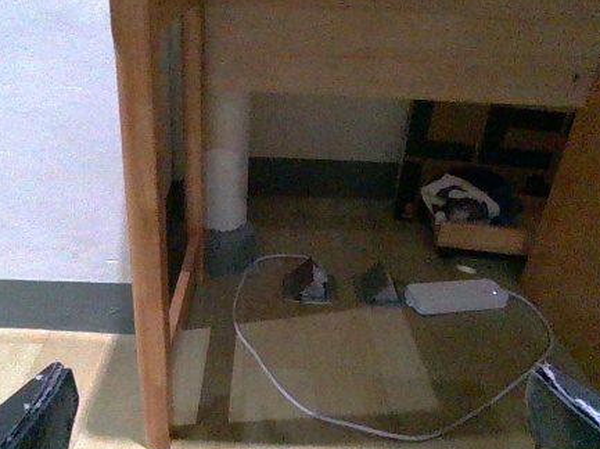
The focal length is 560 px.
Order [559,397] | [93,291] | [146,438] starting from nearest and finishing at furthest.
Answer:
[559,397]
[146,438]
[93,291]

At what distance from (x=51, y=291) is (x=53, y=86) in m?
0.357

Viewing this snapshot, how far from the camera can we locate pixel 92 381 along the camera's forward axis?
840 millimetres

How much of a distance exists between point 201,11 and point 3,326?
663mm

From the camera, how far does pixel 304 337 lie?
38.93 inches

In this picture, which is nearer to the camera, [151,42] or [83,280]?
[151,42]

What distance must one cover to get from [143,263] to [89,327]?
46.2cm

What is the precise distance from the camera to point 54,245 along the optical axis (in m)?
0.953

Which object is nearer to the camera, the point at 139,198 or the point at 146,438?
the point at 139,198

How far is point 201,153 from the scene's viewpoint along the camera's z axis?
1052mm

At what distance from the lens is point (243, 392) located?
856mm

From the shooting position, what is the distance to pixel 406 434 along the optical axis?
0.808 m

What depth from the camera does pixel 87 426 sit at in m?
0.761

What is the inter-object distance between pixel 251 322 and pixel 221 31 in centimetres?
53.3

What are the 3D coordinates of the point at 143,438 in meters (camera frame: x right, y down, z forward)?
(-0.224, 0.306, 0.753)

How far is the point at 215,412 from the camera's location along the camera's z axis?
811 mm

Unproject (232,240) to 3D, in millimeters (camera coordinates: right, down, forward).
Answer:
(-142, 34, 1149)

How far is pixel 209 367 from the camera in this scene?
896 millimetres

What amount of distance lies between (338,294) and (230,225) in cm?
26.4

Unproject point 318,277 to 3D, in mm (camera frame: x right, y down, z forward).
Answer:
(35, 109, 1125)

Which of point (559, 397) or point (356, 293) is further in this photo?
point (356, 293)

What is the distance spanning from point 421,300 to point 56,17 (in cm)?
78.9

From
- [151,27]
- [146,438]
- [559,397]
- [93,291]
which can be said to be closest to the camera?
[559,397]
